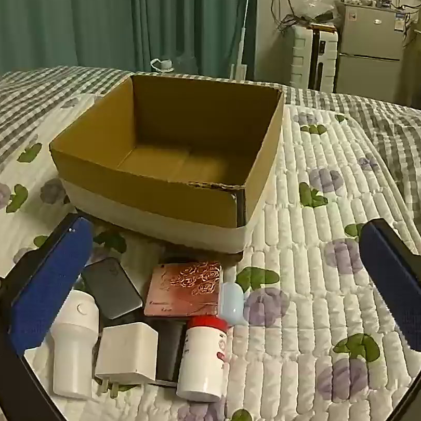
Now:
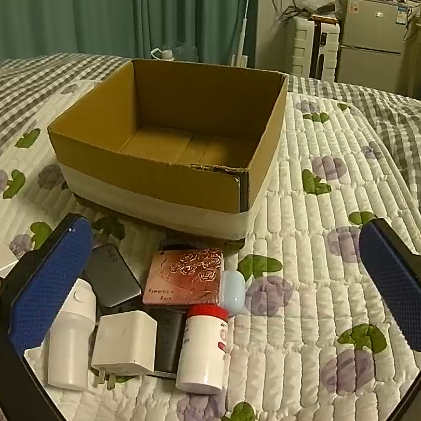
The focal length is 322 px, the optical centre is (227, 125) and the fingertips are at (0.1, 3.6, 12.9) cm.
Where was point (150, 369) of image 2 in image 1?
[152, 378]
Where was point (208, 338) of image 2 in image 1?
[207, 348]
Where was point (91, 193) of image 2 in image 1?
[92, 208]
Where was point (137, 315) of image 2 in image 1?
[138, 326]
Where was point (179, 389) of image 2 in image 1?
[180, 397]
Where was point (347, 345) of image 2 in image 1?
[342, 354]
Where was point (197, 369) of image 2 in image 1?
[197, 378]
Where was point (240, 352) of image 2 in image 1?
[238, 361]
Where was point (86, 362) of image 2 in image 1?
[89, 371]
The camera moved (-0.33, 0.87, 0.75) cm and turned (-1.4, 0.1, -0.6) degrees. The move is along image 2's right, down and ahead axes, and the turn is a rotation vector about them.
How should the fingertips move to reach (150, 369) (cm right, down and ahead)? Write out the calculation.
Same point in image 1: (152, 378)
Lens distortion: too large to triangulate
Depth by eye ≈ 18.3 cm
Right of the camera ≈ -5.7 cm
Down from the camera ≈ 18.2 cm
Offset = (right, down, depth) − fingertips = (-5.7, 18.2, 18.3) − (0.1, 3.6, 12.9) = (-5.8, 14.6, 5.4) cm
Between the fingers? no
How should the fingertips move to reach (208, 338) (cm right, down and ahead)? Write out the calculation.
Same point in image 1: (207, 348)
Lens distortion: too large to triangulate
Depth by eye ≈ 20.5 cm
Right of the camera ≈ -1.5 cm
Down from the camera ≈ 16.2 cm
Offset = (right, down, depth) − fingertips = (-1.5, 16.2, 20.5) − (0.1, 3.6, 12.9) = (-1.6, 12.6, 7.6) cm
Between the fingers? no
